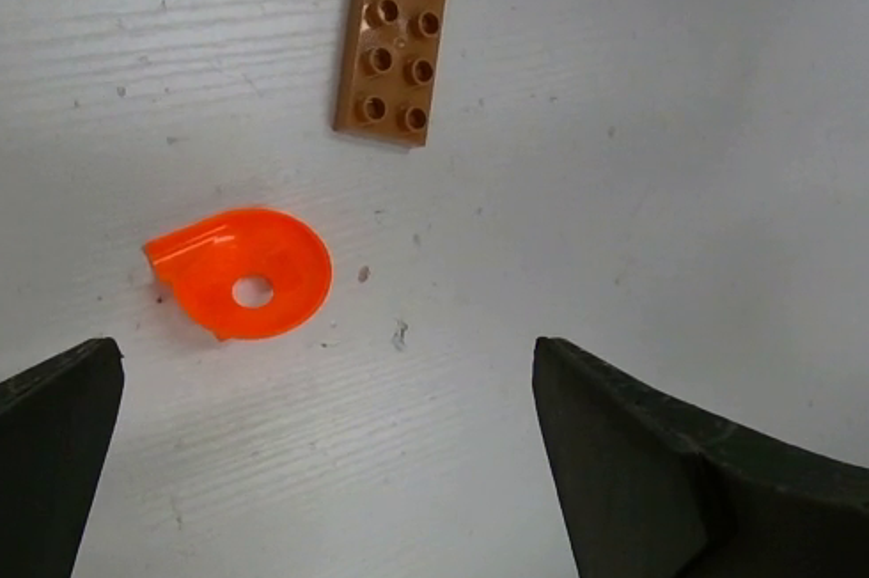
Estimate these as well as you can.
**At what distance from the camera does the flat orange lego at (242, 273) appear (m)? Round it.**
0.22 meters

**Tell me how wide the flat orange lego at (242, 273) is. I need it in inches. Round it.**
2 inches

